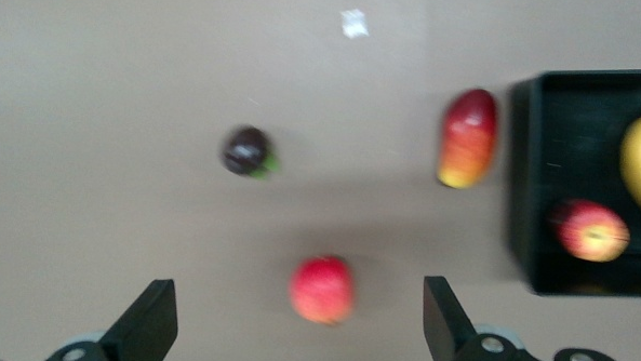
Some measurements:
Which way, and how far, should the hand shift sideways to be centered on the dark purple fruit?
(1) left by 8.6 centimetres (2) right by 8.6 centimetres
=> 1
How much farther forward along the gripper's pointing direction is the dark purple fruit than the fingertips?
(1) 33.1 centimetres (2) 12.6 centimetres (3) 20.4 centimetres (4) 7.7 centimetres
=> 1
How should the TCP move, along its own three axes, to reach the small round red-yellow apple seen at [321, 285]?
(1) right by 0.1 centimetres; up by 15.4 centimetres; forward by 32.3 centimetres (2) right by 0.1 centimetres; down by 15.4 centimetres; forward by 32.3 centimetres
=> 2
